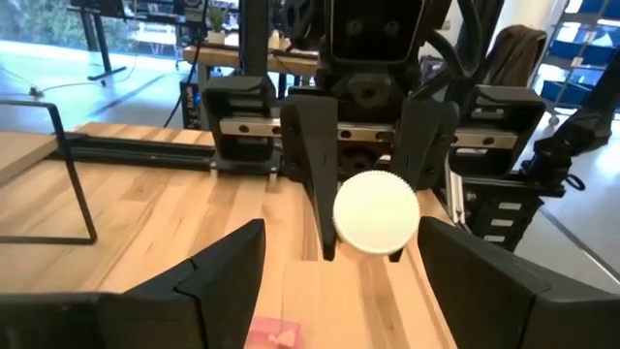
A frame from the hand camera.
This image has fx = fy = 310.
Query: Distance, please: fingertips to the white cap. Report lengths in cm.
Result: 2.0 cm
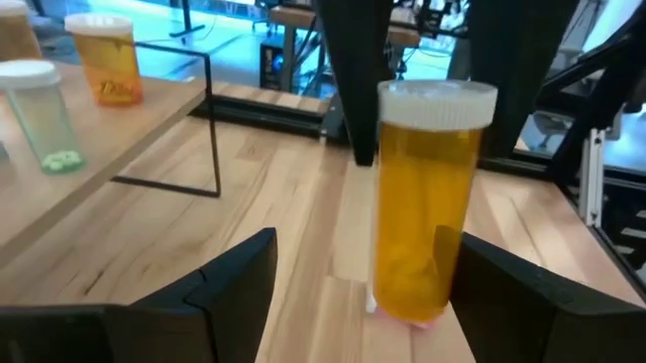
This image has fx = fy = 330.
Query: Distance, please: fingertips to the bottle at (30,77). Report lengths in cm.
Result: 19.2 cm
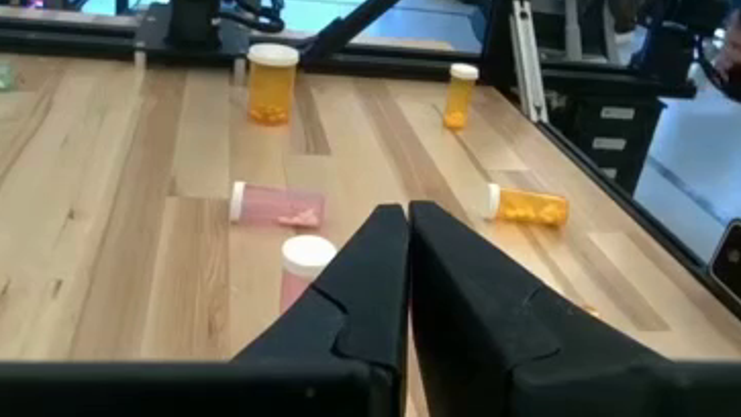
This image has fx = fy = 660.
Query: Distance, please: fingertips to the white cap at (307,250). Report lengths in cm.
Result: 21.9 cm
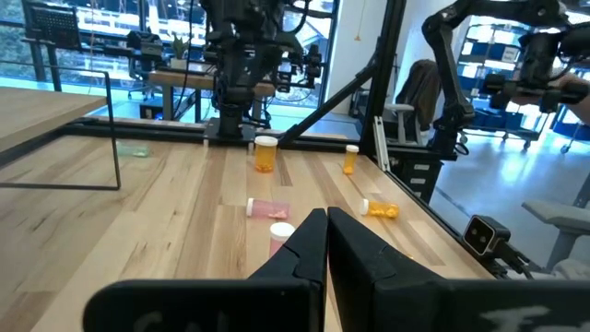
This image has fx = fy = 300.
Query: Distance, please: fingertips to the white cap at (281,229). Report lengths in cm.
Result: 21.9 cm
